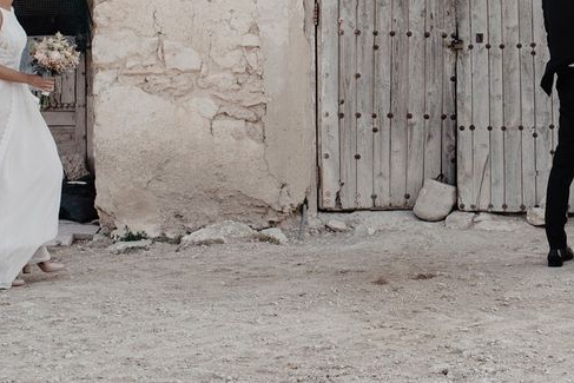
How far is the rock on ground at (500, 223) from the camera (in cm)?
632.0
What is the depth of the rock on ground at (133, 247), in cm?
593.4
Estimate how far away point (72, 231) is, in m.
6.379
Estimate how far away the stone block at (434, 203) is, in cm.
632.8
